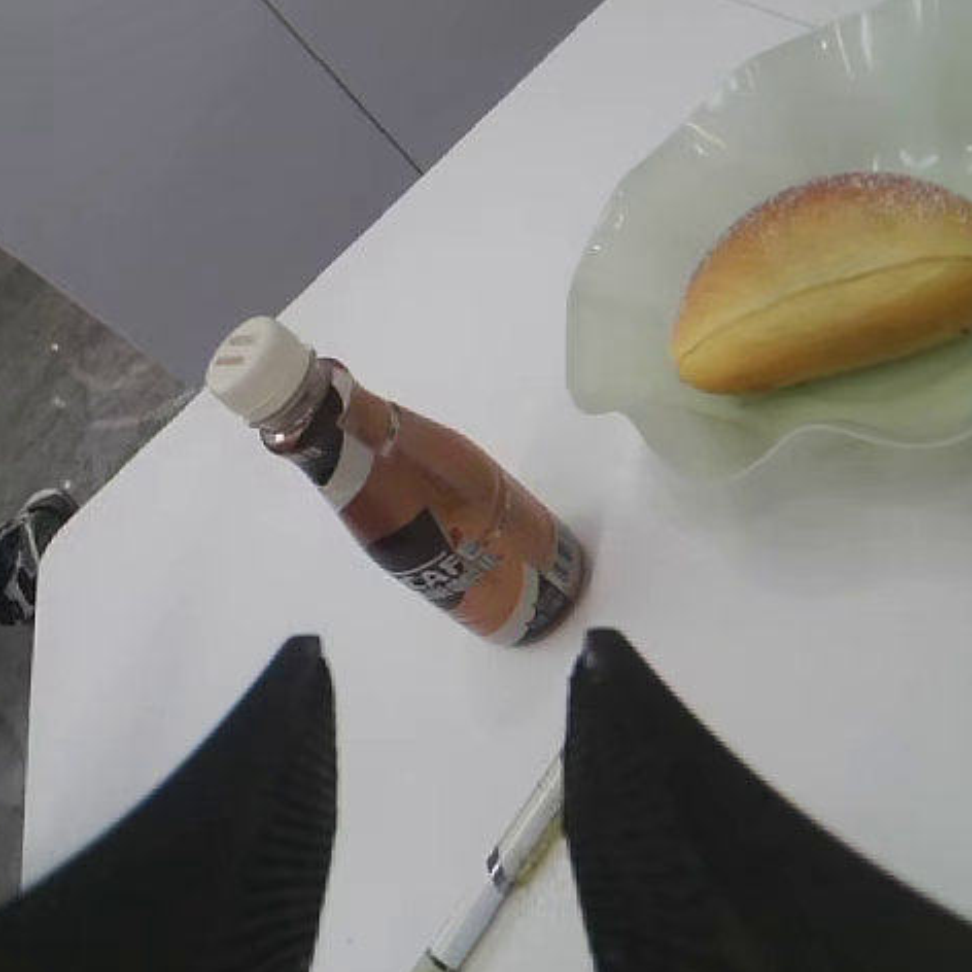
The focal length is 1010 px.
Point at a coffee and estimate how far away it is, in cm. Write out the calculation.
Position in the image: (408, 509)
Endpoints: (351, 529), (440, 424)
Span in the image = √((440 − 351)² + (529 − 424)²) = 138 px
True span ≈ 4.8 cm
Depth = focal length × true span ÷ span in the image = 1010 × 4.8 ÷ 138 = 35.1 cm
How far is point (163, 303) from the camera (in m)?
1.23
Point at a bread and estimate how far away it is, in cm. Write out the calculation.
Position in the image: (847, 276)
Endpoints: (810, 181), (861, 370)
Span in the image = √((861 − 810)² + (370 − 181)²) = 196 px
True span ≈ 6.6 cm
Depth = focal length × true span ÷ span in the image = 1010 × 6.6 ÷ 196 = 34.0 cm
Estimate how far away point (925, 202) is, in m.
0.32
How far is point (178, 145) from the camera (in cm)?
111.3
